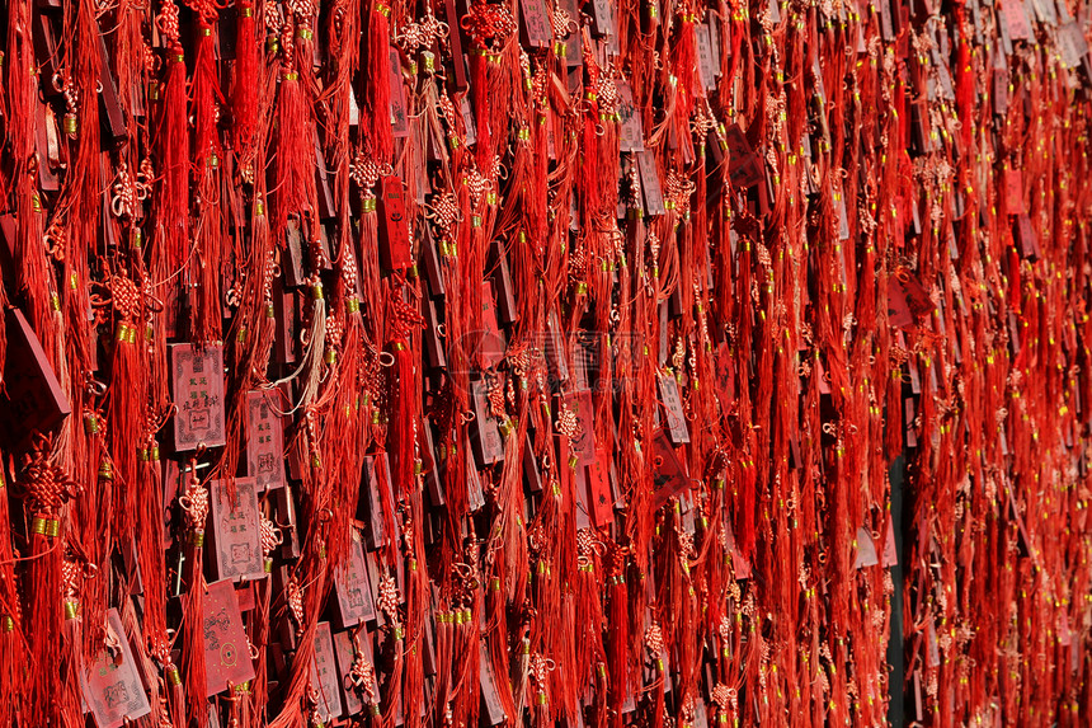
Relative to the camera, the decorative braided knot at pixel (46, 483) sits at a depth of 113.0 centimetres.
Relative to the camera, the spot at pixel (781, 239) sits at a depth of 161.7 centimetres.
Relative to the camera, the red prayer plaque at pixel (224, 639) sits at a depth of 123.2 centimetres.
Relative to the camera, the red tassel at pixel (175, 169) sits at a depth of 118.7 centimetres.
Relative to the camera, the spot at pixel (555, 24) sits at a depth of 140.7 centimetres.
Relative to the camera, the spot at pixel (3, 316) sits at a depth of 110.9 centimetres.
